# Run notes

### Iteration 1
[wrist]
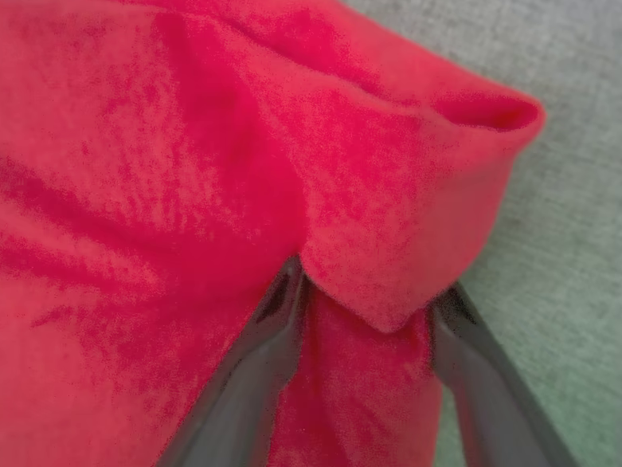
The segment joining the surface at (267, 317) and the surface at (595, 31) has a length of 3.6 in.
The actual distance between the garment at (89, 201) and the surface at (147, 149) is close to 0.9 in.

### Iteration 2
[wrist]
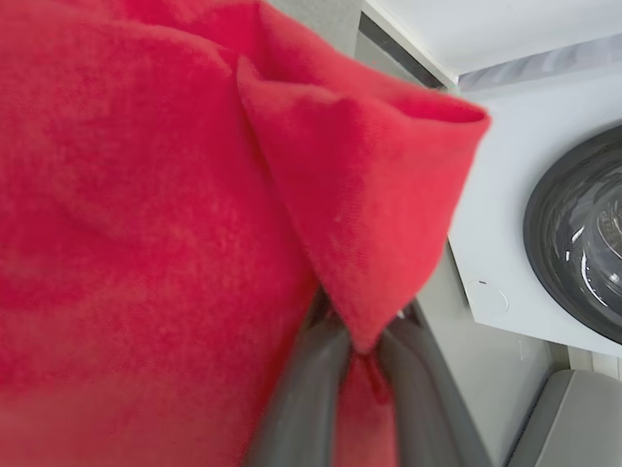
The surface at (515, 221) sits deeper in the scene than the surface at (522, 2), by 4.9 in.
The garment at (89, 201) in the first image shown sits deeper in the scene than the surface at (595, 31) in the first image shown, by 1.5 in.
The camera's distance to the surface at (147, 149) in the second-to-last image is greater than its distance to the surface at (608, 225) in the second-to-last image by 1.1 in.
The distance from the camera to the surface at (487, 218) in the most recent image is 28.0 in.
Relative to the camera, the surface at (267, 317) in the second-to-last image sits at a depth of 3.4 in.
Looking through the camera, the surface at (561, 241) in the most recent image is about 25.2 in away.
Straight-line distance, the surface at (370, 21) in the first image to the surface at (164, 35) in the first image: 2.0 in.
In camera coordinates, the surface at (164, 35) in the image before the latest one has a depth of 3.9 in.
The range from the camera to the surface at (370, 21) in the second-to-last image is 3.4 in.
